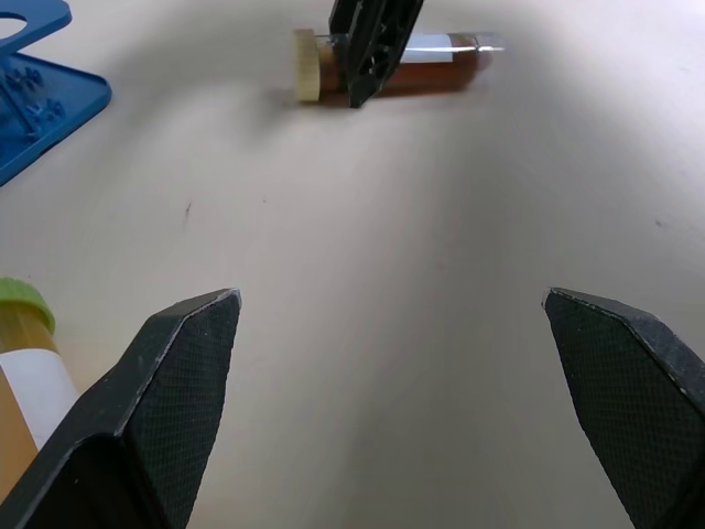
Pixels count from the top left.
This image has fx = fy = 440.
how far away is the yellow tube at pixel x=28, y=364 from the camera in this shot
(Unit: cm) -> 13 cm
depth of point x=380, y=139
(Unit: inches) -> 9 in
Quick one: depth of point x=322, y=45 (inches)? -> 9 in
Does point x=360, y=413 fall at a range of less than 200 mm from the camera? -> Yes
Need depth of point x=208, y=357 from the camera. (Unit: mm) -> 81 mm
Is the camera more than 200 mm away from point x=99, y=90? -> Yes
